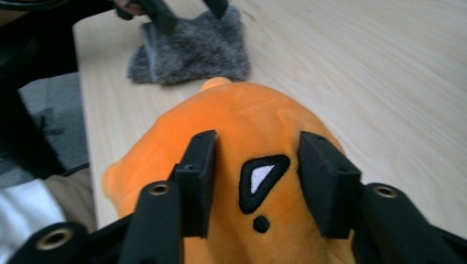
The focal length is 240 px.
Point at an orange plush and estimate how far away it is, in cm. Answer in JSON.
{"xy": [263, 231], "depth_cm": 8.3}
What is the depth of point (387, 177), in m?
0.20
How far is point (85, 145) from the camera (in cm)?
113.3
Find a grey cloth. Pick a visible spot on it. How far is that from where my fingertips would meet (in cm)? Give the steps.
Where the fingertips would meet: pixel (252, 150), depth ≈ 11.2 cm
Grey cloth: pixel (199, 53), depth ≈ 28.0 cm
Ahead = object depth - fingertip depth = 28.0 - 11.2 = 16.8 cm
Right of the fingertips ≈ -4.8 cm
Down from the fingertips ≈ -10.2 cm
Total distance = sqrt(ahead^2 + right^2 + down^2) = sqrt(16.8^2 + (-4.8)^2 + (-10.2)^2) = 20.2 cm
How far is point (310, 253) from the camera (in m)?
0.08
